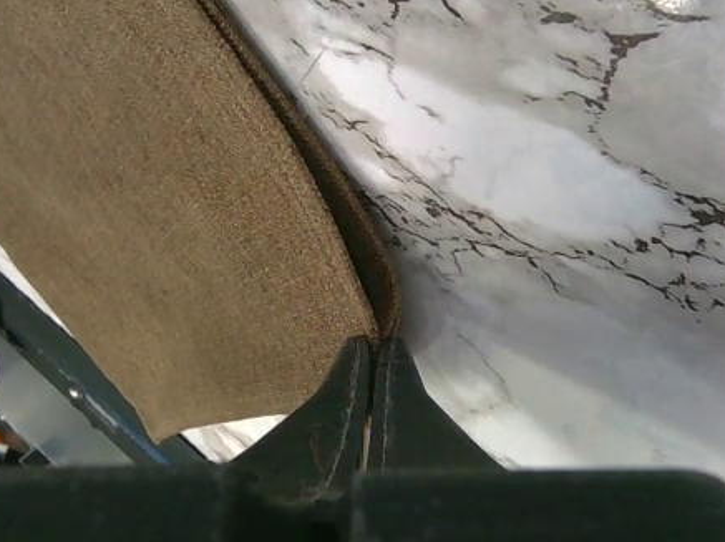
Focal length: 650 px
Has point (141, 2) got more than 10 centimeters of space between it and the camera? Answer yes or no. yes
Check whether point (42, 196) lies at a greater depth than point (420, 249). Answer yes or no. yes
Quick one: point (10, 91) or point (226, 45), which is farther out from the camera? point (10, 91)
